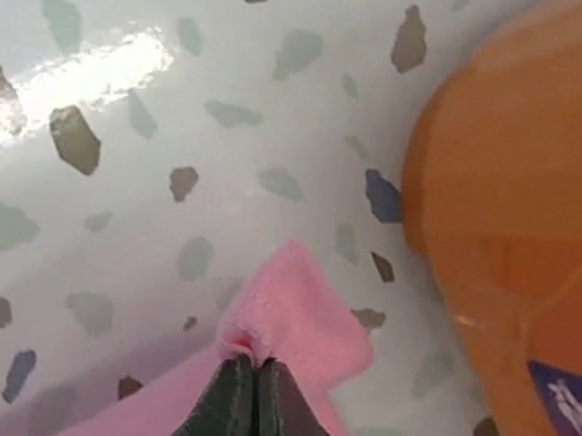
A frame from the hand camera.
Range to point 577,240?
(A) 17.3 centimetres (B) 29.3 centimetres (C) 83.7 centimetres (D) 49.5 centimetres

A

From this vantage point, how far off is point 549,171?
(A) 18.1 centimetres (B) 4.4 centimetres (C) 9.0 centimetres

A

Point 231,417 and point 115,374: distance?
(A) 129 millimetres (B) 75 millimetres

A

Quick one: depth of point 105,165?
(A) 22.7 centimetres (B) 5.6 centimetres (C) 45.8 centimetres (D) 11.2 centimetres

A

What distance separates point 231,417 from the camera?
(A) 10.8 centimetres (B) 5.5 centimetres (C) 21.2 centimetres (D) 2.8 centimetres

A

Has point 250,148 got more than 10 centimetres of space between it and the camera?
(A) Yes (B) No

A

